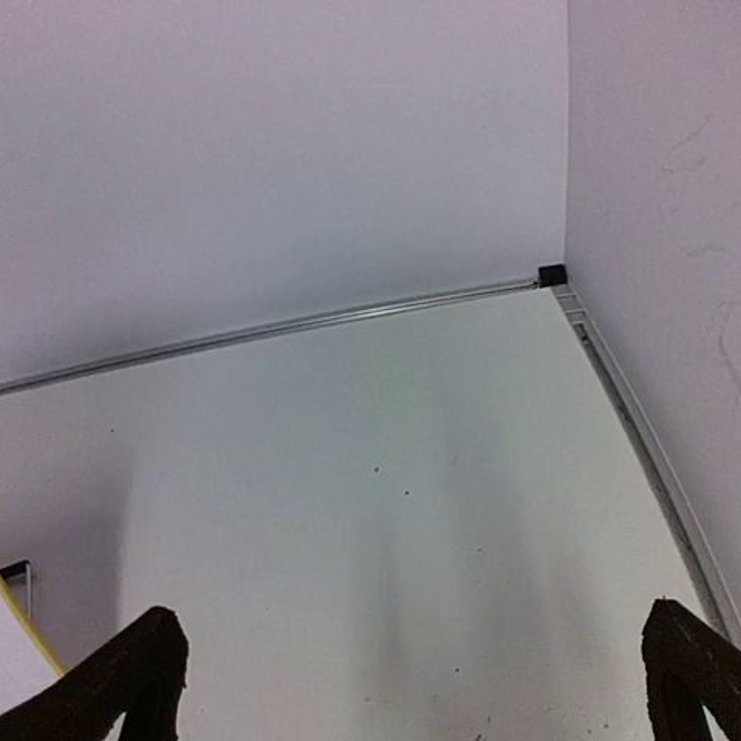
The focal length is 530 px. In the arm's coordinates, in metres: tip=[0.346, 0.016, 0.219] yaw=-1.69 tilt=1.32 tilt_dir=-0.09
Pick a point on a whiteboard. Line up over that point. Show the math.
Whiteboard: at (392, 517)
Where the gripper would land: below the image
Offset right in the image ≈ -0.045 m
Offset up in the image ≈ 0.177 m
Image right, in the arm's axes = (cos(yaw), sin(yaw)) = (cos(-1.69), sin(-1.69)) = (-0.119, -0.993)
Image up, in the arm's axes = (-sin(yaw), cos(yaw)) = (0.993, -0.119)
Move = offset right × image right + offset up × image up = -0.045 × (-0.119, -0.993) + 0.177 × (0.993, -0.119) = (0.181, 0.024) m
New position = tip + move = (0.346, 0.016) + (0.181, 0.024) = (0.527, 0.040) m
Length of the move = √(0.181² + 0.024²) = 0.183 m
Already lined up (within 0.02 m)? 0.183 ≥ 0.02, so no
